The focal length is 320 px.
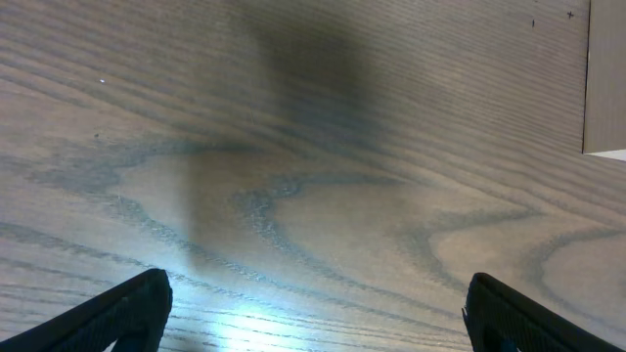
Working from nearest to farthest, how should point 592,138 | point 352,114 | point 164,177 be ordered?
point 164,177 → point 352,114 → point 592,138

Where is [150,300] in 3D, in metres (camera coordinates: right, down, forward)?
(-0.047, 0.035, 0.090)

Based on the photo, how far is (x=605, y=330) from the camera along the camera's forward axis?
9.49 inches

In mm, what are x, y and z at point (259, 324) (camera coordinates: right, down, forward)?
(-33, 88, 189)

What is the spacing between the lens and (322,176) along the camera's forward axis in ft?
0.660

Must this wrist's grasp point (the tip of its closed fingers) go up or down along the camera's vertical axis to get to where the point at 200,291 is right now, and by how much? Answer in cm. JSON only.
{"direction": "down", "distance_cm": 3.3}

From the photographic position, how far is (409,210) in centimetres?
21.2

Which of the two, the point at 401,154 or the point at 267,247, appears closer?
the point at 267,247

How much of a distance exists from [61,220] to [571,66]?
365 millimetres

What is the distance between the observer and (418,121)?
217 mm

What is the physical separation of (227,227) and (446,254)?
0.481ft

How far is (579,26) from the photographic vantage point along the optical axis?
9.89 inches

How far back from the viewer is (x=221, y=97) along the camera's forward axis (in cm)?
19.1

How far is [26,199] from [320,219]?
0.526 ft

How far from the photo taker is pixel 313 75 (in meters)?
0.203

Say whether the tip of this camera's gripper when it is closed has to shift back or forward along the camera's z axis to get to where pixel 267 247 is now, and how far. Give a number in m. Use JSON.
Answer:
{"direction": "forward", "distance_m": 0.097}

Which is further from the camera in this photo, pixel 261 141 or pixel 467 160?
pixel 467 160

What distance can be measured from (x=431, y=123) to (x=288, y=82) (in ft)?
0.335

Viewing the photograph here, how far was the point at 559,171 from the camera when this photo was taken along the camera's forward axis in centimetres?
24.0

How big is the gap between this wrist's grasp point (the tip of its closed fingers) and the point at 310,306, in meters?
0.111

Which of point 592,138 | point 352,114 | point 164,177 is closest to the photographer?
point 164,177

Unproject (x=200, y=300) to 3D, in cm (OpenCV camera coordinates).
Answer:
(-6.6, 7.2, 18.2)

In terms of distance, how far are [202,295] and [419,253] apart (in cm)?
13.9

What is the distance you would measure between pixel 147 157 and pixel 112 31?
0.246 ft

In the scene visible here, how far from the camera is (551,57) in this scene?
9.60 inches

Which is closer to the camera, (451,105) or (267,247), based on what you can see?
(267,247)

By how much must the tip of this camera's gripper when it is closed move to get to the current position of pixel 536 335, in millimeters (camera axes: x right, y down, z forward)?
(49, 1, -28)
